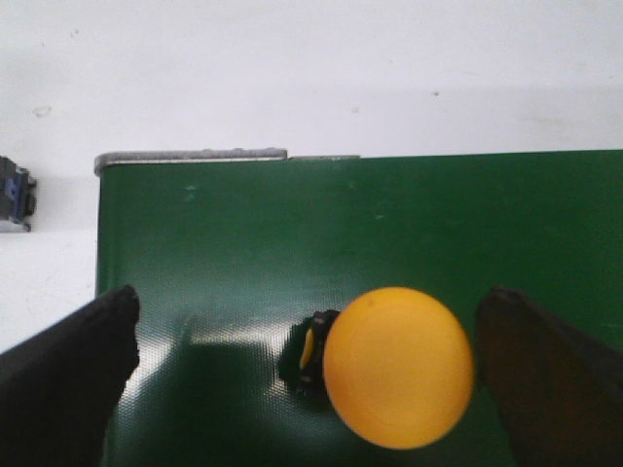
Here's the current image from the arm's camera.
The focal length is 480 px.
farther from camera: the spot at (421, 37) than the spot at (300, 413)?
Yes
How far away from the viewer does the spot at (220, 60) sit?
About 29.4 cm
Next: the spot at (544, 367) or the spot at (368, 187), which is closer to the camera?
The spot at (544, 367)
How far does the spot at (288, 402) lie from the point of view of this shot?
About 18.0 cm
